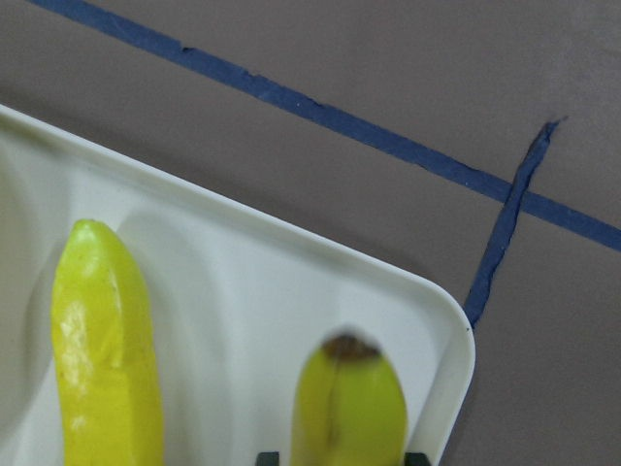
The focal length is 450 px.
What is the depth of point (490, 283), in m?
0.209
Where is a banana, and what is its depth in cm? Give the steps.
Pixel: (350, 413)
Edge pixels: (295, 399), (404, 399)
Span in pixels = 404 − 295 = 109 px
True span ≈ 3.9 cm
Depth = focal length × true span ÷ span in pixels = 450 × 3.9 ÷ 109 = 16.1 cm
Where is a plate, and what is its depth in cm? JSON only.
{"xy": [248, 288], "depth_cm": 19.9}
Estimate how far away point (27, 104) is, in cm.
19.8
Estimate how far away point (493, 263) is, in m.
0.209
